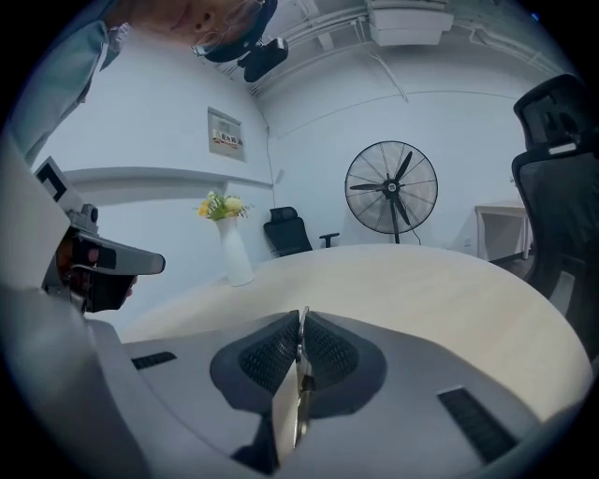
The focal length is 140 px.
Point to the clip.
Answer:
(300, 349)

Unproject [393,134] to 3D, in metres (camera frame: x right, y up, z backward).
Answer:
(0.989, 1.167, -1.168)

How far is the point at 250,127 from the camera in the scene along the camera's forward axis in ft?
4.708

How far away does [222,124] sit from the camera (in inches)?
43.43

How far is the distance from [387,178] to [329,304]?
1229 millimetres

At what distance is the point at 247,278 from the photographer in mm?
470

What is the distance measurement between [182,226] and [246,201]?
664 millimetres

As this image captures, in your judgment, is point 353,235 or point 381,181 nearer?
point 381,181

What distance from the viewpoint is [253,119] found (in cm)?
149.2

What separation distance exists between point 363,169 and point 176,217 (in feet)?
5.082

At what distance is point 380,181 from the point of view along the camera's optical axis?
1082mm

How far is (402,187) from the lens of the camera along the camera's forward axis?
1.011 metres

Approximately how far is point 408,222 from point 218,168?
1693mm

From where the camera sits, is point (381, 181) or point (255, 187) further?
point (255, 187)

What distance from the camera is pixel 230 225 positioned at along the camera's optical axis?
452 mm

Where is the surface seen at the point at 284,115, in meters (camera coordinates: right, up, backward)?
(-0.271, 1.759, -1.587)

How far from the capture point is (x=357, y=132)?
4.325 ft

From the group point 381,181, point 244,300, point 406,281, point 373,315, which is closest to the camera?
point 373,315
